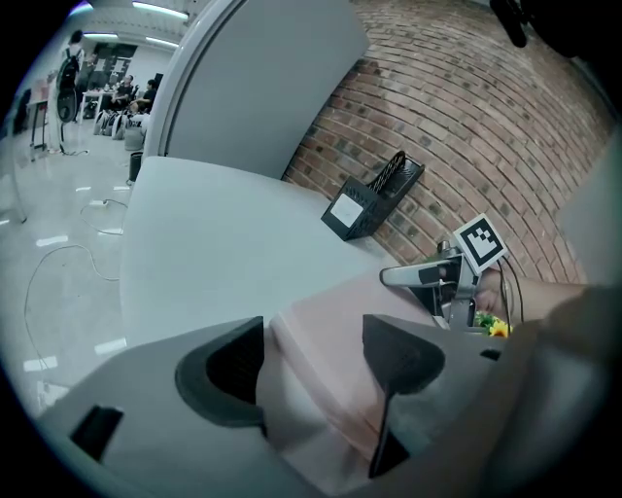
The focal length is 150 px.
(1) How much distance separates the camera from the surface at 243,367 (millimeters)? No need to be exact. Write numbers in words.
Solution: Fifty-four millimetres.
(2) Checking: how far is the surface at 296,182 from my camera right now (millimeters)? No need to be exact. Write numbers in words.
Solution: Seven hundred twelve millimetres.
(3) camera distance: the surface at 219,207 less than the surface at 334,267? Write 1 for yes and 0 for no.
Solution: 1
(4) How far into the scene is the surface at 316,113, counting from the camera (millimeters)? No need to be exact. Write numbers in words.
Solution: Five hundred four millimetres.
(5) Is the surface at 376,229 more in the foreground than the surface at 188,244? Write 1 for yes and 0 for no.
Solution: 0
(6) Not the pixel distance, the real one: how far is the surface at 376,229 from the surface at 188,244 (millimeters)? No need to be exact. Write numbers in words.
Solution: Five hundred thirty-three millimetres.
